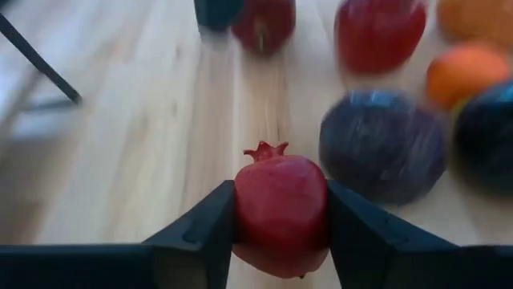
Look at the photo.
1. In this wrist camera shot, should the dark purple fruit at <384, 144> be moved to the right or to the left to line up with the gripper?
left
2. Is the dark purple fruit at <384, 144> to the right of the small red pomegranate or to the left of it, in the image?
right
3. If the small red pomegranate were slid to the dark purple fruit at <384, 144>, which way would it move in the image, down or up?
up
